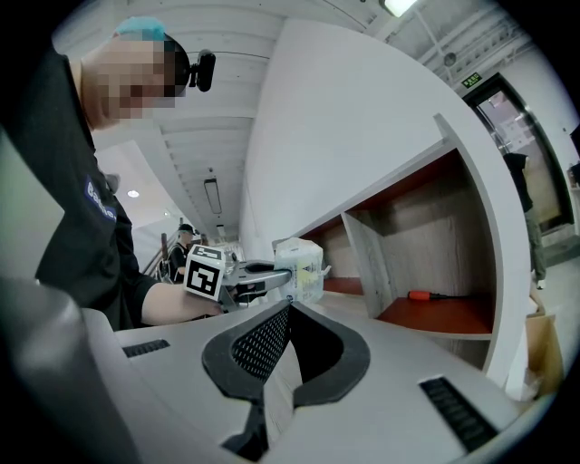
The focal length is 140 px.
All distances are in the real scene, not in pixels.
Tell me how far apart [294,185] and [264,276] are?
2.104 ft

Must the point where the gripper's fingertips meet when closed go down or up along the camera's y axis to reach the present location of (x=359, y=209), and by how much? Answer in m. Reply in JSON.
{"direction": "up", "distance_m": 0.104}

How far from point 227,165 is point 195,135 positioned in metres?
0.728

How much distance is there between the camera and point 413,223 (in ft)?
0.867

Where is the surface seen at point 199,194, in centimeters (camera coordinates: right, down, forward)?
(-184.9, -73.0, 244.0)

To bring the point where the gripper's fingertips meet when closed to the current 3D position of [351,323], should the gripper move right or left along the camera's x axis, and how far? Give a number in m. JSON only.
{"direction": "right", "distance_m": 0.044}

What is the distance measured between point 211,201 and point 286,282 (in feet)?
8.265

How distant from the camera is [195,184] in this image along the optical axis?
2.149 metres

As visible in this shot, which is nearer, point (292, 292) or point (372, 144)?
point (292, 292)

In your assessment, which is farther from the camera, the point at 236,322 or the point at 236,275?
the point at 236,275

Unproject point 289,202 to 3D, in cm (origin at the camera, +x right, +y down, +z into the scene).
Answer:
(-0.9, -17.9, 87.2)

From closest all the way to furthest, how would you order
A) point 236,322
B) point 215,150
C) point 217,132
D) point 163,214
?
point 236,322, point 217,132, point 215,150, point 163,214

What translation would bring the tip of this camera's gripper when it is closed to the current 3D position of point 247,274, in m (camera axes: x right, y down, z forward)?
(-0.074, 0.030, 0.139)

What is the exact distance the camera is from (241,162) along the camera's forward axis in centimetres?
206.6

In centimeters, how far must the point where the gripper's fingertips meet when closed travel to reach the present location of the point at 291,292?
17.4

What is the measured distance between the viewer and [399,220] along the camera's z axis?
29.7cm

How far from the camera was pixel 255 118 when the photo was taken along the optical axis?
4.330 ft

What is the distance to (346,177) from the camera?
0.441 meters

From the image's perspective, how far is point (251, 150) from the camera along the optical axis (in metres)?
1.617

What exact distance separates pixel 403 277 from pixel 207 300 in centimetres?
46.4

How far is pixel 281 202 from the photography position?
98.9 centimetres

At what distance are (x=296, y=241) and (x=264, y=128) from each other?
1.321 metres

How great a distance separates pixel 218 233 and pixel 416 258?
16.137ft

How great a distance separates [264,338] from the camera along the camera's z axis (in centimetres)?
7.4

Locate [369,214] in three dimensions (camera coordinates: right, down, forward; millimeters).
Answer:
(212, -43, 340)

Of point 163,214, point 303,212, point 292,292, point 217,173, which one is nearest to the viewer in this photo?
point 292,292
